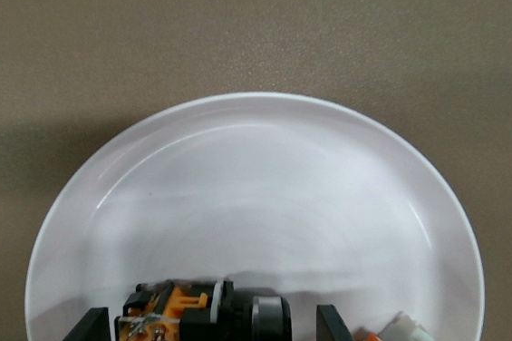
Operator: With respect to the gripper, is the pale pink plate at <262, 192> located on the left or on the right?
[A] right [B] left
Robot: A
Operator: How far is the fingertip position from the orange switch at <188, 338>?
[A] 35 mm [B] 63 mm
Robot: A
